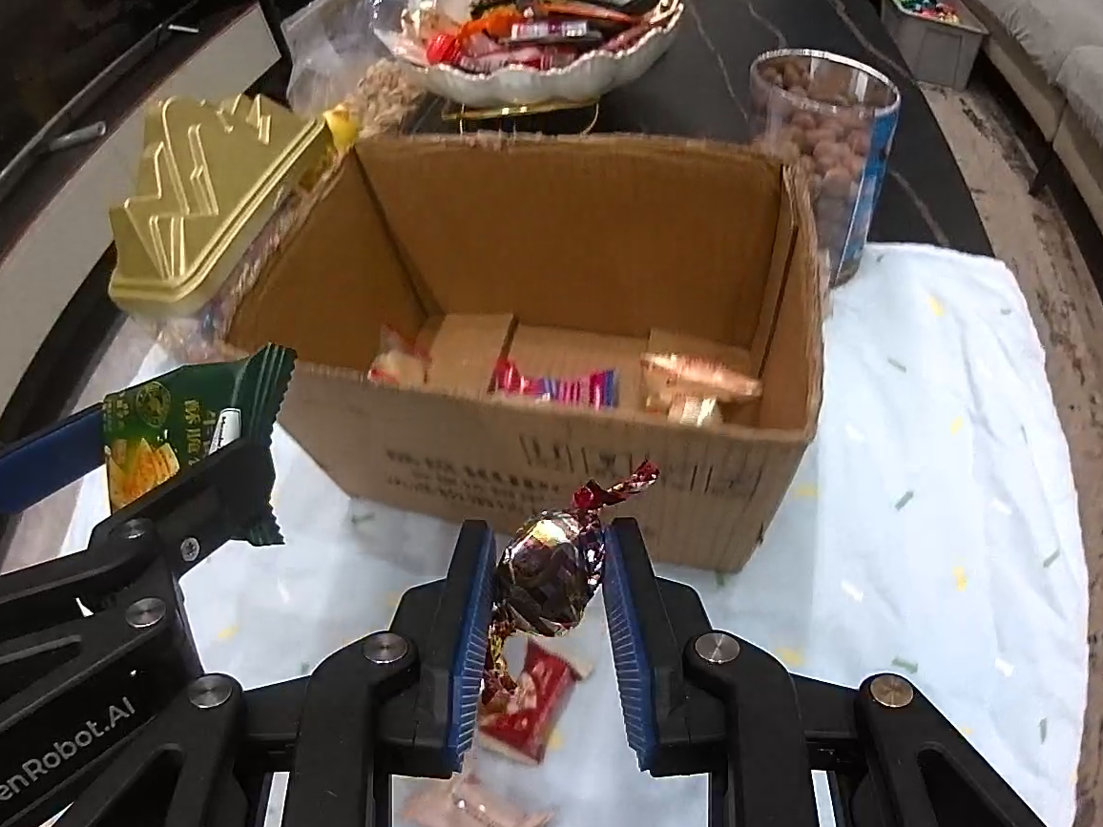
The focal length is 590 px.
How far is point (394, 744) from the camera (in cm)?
6.1
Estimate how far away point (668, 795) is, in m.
0.224
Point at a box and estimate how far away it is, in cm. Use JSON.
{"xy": [568, 257], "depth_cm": 32.7}
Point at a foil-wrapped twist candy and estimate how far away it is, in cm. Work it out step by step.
Position in the image: (551, 567)
Edges: (507, 547), (592, 594)
Size in the image = √((592 - 507)² + (594 - 547)²) = 97 px
Physical size ≈ 1.9 cm
Depth = focal length · physical size / size in the image = 590 · 1.9 / 97 = 11.6 cm
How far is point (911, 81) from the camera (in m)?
0.546
